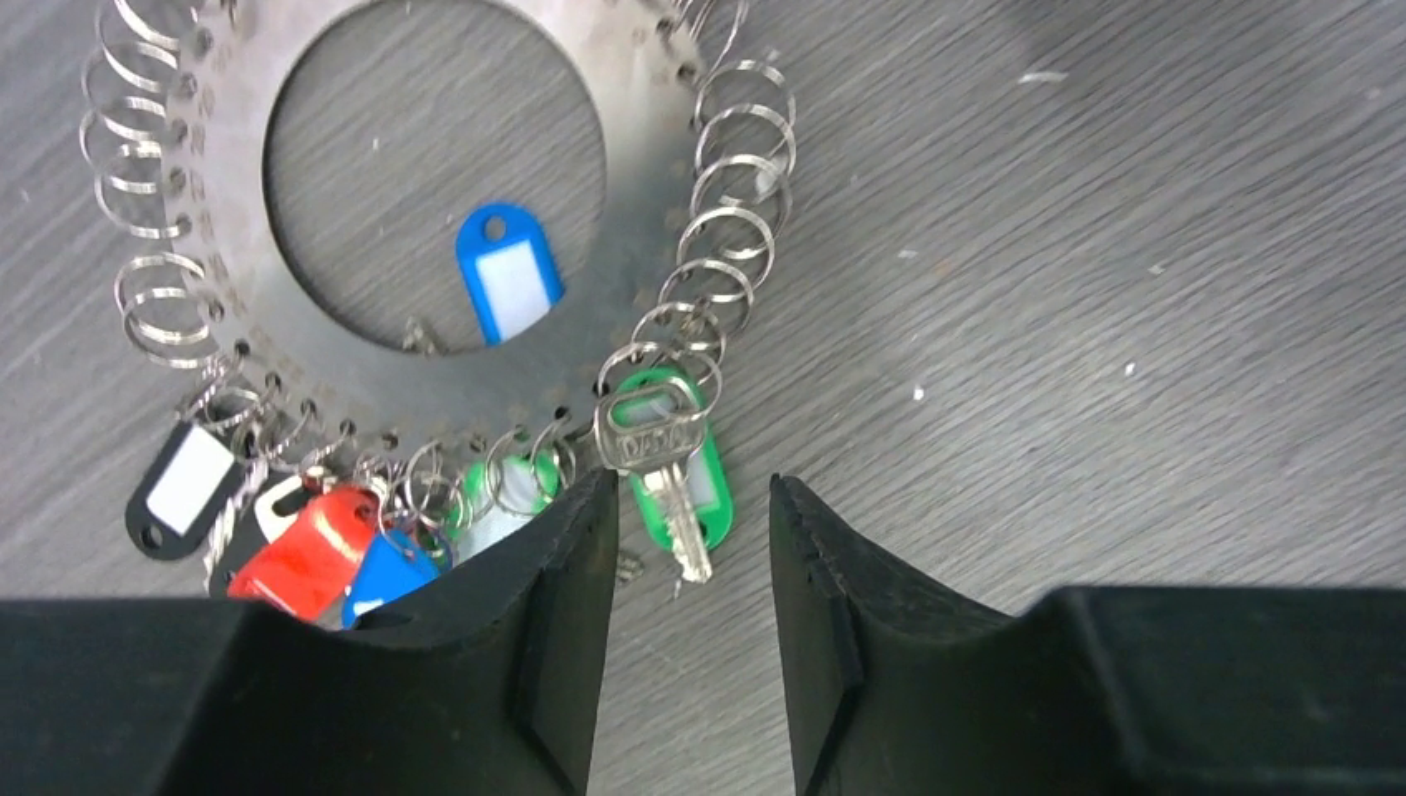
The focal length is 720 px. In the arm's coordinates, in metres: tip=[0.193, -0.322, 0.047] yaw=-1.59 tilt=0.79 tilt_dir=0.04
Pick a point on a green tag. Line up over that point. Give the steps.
Green tag: pixel (705, 480)
Spot straight below the gripper: (699, 466)
Error right in the picture ~ 0.001 m
Error up in the picture ~ -0.003 m
Picture right, in the arm's axes = (cos(yaw), sin(yaw)) = (cos(-1.59), sin(-1.59)) = (-0.019, -1.000)
Picture up, in the arm's axes = (-sin(yaw), cos(yaw)) = (1.000, -0.019)
Move = error right * picture right + error up * picture up = 0.001 * (-0.019, -1.000) + (-0.003) * (1.000, -0.019) = (-0.003, -0.001) m
New position = tip + move = (0.193, -0.322) + (-0.003, -0.001) = (0.190, -0.323) m
Length of the move = sqrt((-0.003)**2 + (-0.001)**2) = 0.003 m
Lined up to begin with (within 0.02 m)? 0.003 < 0.02, so yes
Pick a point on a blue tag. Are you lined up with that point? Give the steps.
Blue tag: pixel (499, 247)
Spot straight below the gripper: (699, 466)
Error right in the picture ~ -0.048 m
Error up in the picture ~ 0.053 m
Picture right, in the arm's axes = (cos(yaw), sin(yaw)) = (cos(-1.59), sin(-1.59)) = (-0.019, -1.000)
Picture up, in the arm's axes = (-sin(yaw), cos(yaw)) = (1.000, -0.019)
Move = error right * picture right + error up * picture up = -0.048 * (-0.019, -1.000) + 0.053 * (1.000, -0.019) = (0.054, 0.047) m
New position = tip + move = (0.193, -0.322) + (0.054, 0.047) = (0.247, -0.275) m
Length of the move = sqrt(0.054**2 + 0.047**2) = 0.072 m
Lined up (within 0.02 m)? 0.072 >= 0.02, so no
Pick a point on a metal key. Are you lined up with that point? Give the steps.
Metal key: pixel (647, 448)
Spot straight below the gripper: (699, 466)
Error right in the picture ~ -0.013 m
Error up in the picture ~ 0.005 m
Picture right, in the arm's axes = (cos(yaw), sin(yaw)) = (cos(-1.59), sin(-1.59)) = (-0.019, -1.000)
Picture up, in the arm's axes = (-sin(yaw), cos(yaw)) = (1.000, -0.019)
Move = error right * picture right + error up * picture up = -0.013 * (-0.019, -1.000) + 0.005 * (1.000, -0.019) = (0.005, 0.013) m
New position = tip + move = (0.193, -0.322) + (0.005, 0.013) = (0.198, -0.309) m
Length of the move = sqrt(0.005**2 + 0.013**2) = 0.014 m
Lined up (within 0.02 m)? 0.014 < 0.02, so yes
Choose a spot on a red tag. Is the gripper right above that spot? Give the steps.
Red tag: pixel (300, 572)
Spot straight below the gripper: (699, 466)
Error right in the picture ~ -0.102 m
Error up in the picture ~ -0.028 m
Picture right, in the arm's axes = (cos(yaw), sin(yaw)) = (cos(-1.59), sin(-1.59)) = (-0.019, -1.000)
Picture up, in the arm's axes = (-sin(yaw), cos(yaw)) = (1.000, -0.019)
Move = error right * picture right + error up * picture up = -0.102 * (-0.019, -1.000) + (-0.028) * (1.000, -0.019) = (-0.026, 0.103) m
New position = tip + move = (0.193, -0.322) + (-0.026, 0.103) = (0.167, -0.219) m
Length of the move = sqrt((-0.026)**2 + 0.103**2) = 0.106 m
Lined up (within 0.02 m)? 0.106 >= 0.02, so no
